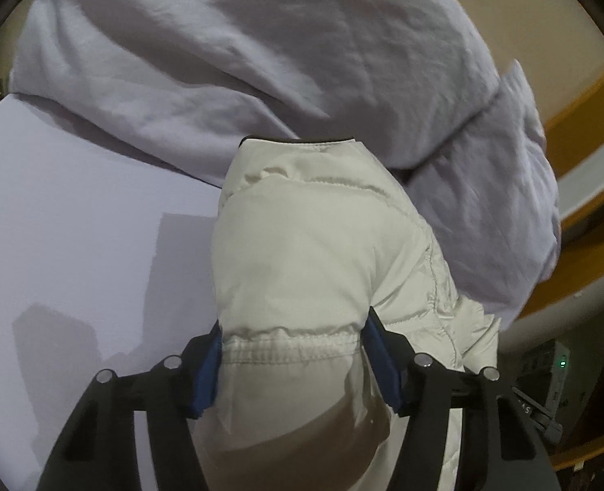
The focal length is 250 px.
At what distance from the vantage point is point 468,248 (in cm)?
31.6

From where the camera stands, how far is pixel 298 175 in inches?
4.86

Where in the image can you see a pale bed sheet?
(76, 197)

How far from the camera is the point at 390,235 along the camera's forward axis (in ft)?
0.413

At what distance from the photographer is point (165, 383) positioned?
0.061 meters

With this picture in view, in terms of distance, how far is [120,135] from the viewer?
0.181 meters

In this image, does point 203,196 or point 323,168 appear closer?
point 323,168

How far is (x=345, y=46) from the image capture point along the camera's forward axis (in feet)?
0.523

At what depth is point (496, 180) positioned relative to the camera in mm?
253

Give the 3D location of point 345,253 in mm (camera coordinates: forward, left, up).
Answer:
(111, -19, -3)

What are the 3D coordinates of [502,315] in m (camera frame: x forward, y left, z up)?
(0.441, -0.481, -0.163)

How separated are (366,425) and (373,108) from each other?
0.788ft

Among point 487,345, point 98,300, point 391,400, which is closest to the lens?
point 391,400

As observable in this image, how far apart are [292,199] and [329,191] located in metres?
0.020

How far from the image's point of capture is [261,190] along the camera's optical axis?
4.61 inches

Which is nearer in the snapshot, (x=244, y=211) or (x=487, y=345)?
(x=244, y=211)

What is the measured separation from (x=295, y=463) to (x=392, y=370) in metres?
0.054

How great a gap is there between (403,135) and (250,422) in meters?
0.272
